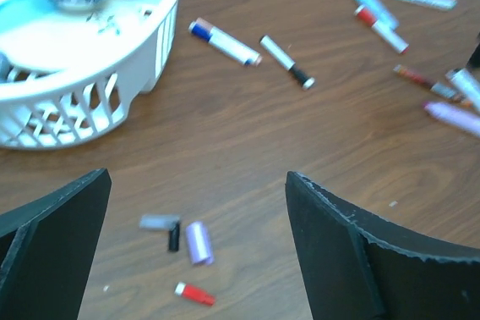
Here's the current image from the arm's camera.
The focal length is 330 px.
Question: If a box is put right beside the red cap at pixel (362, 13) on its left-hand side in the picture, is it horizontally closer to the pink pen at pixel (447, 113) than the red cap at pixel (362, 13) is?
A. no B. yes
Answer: A. no

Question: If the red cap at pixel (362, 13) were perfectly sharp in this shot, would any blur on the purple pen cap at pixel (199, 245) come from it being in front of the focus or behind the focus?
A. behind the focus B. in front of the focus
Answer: B. in front of the focus

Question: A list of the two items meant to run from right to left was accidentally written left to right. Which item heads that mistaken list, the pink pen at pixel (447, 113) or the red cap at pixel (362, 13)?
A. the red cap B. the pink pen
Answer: A. the red cap

